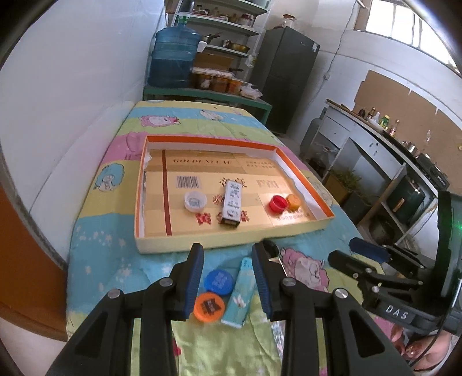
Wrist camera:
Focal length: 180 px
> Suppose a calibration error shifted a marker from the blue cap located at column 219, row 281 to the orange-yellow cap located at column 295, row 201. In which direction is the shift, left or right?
right
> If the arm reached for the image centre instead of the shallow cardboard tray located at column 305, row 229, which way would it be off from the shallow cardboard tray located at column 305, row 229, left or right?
left
